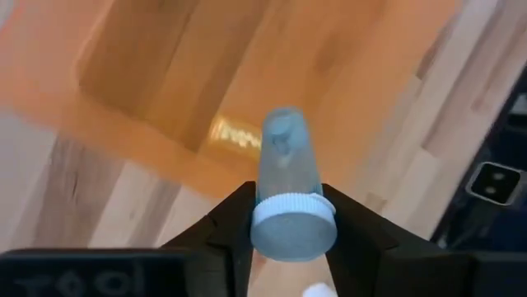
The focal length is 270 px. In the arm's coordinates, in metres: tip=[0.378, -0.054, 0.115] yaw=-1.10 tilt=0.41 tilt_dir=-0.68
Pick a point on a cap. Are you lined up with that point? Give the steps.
Cap: at (294, 224)
Spot straight below the gripper: (225, 150)
Offset right in the image: about -0.013 m (measured in the arm's xy plane; from this camera angle, the point appears right of the landing spot)
Offset up in the image: about 0.003 m
Image right, in the arm's axes = (cos(yaw), sin(yaw)) = (cos(-1.10), sin(-1.10)) = (0.454, -0.891)
Image up, in the arm's axes = (-sin(yaw), cos(yaw)) = (0.891, 0.454)
Move = offset right * image right + offset up * image up = -0.013 * (0.454, -0.891) + 0.003 * (0.891, 0.454) = (-0.003, 0.013) m
New position = tip + move = (0.378, -0.054) + (-0.003, 0.013) = (0.375, -0.041) m
Distance to move = sqrt((-0.003)^2 + 0.013^2) = 0.013 m
Lined up (within 0.02 m)? 0.013 < 0.02, so yes
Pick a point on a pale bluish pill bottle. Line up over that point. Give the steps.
Pale bluish pill bottle: at (286, 168)
Spot straight below the gripper: (225, 150)
Offset right in the image: about -0.008 m (measured in the arm's xy plane; from this camera angle, the point appears right of the landing spot)
Offset up in the image: about 0.017 m (measured in the arm's xy plane; from this camera angle, the point appears below the landing spot)
Image right, in the arm's axes = (cos(yaw), sin(yaw)) = (cos(-1.10), sin(-1.10)) = (0.454, -0.891)
Image up, in the arm's axes = (-sin(yaw), cos(yaw)) = (0.891, 0.454)
Move = offset right * image right + offset up * image up = -0.008 * (0.454, -0.891) + 0.017 * (0.891, 0.454) = (0.012, 0.015) m
New position = tip + move = (0.378, -0.054) + (0.012, 0.015) = (0.390, -0.039) m
Distance to move = sqrt(0.012^2 + 0.015^2) = 0.019 m
Lined up before moving (within 0.02 m)? 0.019 < 0.02, so yes
